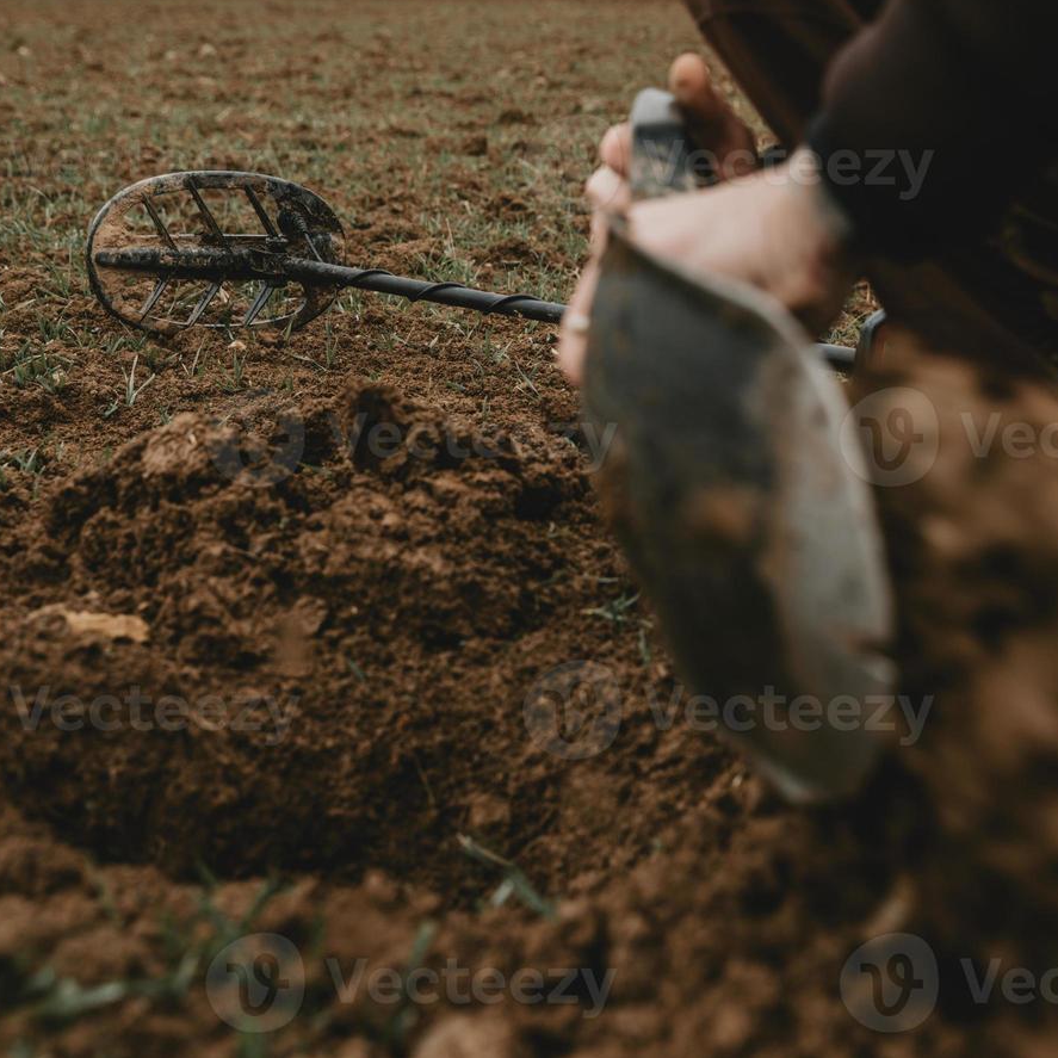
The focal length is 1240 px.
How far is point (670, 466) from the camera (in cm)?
58.5
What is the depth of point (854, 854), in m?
0.620
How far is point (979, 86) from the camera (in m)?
0.632
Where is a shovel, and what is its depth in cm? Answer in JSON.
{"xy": [740, 501], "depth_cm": 55.2}
